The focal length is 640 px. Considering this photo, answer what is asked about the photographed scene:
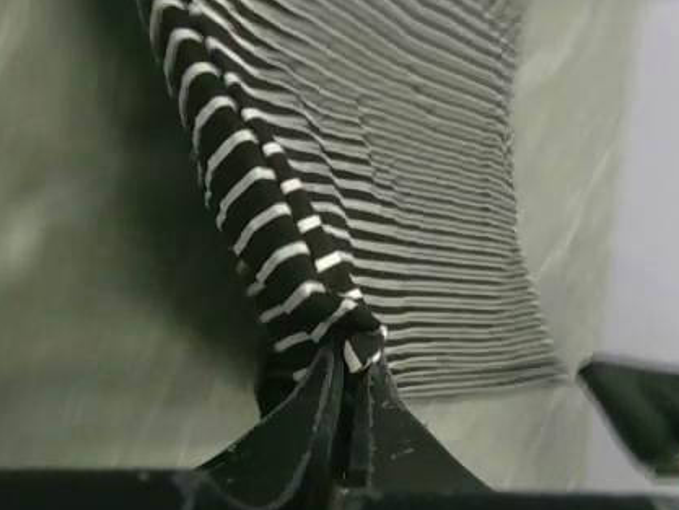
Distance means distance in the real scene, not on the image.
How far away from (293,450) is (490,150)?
395mm

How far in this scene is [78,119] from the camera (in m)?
0.231

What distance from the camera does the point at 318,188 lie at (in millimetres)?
296

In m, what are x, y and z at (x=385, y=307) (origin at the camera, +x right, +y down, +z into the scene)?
(0.025, 0.028, 0.337)

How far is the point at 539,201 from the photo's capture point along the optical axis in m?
0.602

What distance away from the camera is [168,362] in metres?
0.265

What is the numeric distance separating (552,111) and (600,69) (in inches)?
6.94

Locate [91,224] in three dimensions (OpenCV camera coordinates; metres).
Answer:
(-0.089, -0.011, 0.236)

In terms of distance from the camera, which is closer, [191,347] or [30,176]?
[30,176]

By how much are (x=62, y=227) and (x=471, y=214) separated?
27.2cm

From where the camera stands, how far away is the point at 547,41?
23.64 inches

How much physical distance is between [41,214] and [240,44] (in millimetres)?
97

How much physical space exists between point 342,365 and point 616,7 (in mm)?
809

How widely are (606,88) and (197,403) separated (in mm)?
678

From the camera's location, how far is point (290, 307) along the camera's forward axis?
0.569ft

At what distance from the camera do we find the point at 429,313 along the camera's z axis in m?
0.374

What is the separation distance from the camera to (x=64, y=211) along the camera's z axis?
0.747 ft

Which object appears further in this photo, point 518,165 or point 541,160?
point 541,160

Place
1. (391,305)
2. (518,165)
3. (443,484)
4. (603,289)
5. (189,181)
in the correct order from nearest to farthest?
(443,484) → (189,181) → (391,305) → (518,165) → (603,289)

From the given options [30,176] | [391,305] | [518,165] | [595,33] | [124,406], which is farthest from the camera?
[595,33]

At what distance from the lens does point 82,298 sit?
0.234m

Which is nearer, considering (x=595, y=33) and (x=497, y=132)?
(x=497, y=132)

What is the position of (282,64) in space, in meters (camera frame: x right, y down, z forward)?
(-0.024, -0.081, 0.279)
